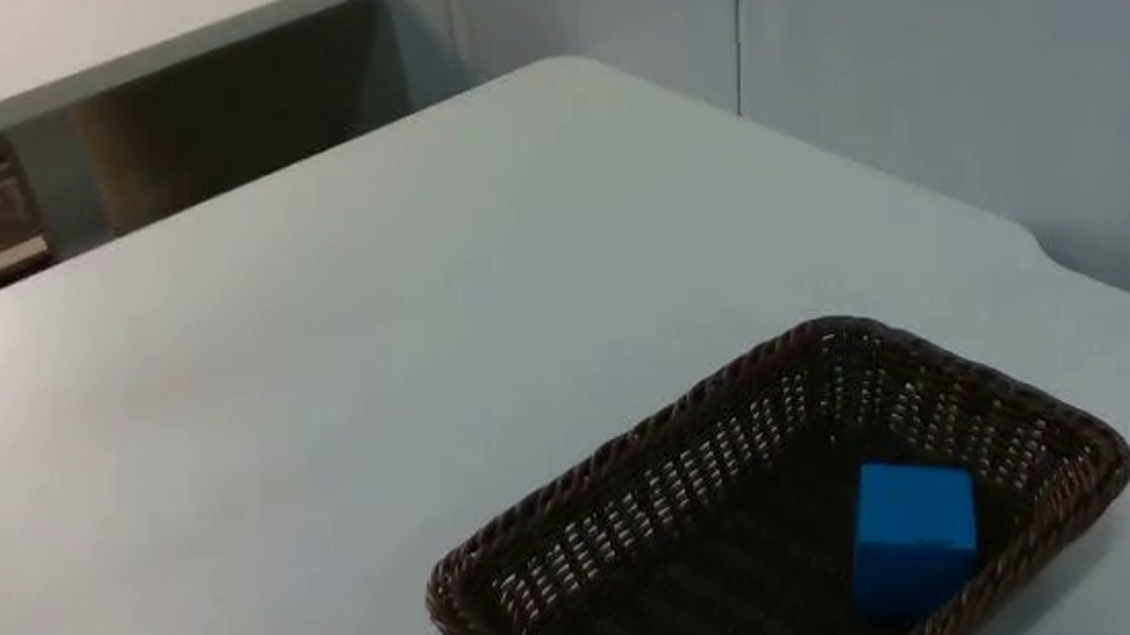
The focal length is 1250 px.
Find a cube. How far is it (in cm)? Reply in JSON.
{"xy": [914, 535], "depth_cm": 54.6}
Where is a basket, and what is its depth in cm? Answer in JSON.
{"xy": [677, 477], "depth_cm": 62.3}
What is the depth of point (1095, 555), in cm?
62.3
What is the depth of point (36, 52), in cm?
117.7
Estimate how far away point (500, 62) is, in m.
1.22
